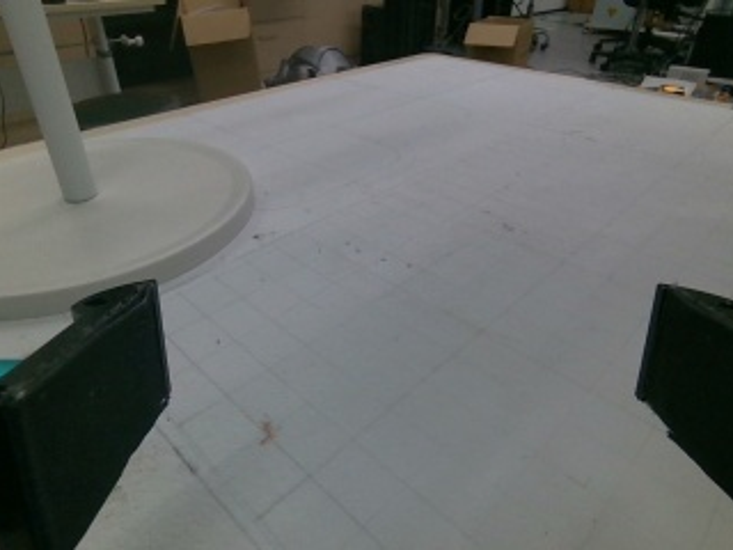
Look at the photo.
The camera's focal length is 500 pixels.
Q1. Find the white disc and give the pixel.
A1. (40, 230)

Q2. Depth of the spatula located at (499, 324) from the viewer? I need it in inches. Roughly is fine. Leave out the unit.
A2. Not found

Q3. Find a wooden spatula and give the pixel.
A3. No wooden spatula in view

